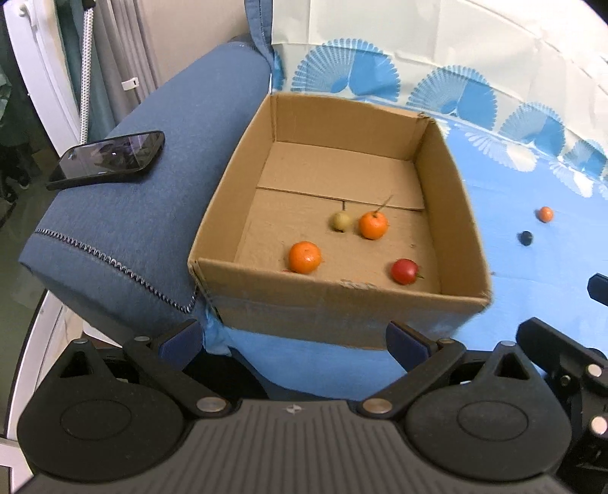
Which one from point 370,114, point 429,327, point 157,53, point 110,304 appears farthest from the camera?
point 157,53

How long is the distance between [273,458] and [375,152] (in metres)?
0.50

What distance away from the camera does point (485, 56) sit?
1.494 feet

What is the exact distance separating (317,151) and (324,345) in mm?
328

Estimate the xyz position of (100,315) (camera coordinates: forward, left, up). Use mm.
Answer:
(227, 194, -61)

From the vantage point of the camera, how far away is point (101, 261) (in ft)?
0.68

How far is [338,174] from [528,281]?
37.8 centimetres

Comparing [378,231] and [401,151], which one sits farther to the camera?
[401,151]

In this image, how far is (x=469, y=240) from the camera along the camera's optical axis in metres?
0.27

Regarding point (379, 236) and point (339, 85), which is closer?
point (379, 236)

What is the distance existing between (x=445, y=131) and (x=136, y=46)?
0.96m

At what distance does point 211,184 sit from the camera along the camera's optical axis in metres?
0.34

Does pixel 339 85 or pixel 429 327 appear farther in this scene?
pixel 339 85

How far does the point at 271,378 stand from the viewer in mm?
297

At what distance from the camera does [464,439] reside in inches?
1.56

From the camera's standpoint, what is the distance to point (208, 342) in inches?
12.29

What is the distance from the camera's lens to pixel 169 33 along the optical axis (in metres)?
0.67

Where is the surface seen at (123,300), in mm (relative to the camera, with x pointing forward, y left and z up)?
(213, 151, -41)

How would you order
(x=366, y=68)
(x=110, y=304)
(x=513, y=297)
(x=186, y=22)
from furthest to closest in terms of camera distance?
(x=186, y=22) > (x=366, y=68) > (x=513, y=297) > (x=110, y=304)

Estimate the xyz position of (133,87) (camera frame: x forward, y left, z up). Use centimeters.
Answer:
(57.9, 44.6, 45.6)

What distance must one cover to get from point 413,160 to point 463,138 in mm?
254

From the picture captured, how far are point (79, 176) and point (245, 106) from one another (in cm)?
30.6

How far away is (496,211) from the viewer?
44.4cm
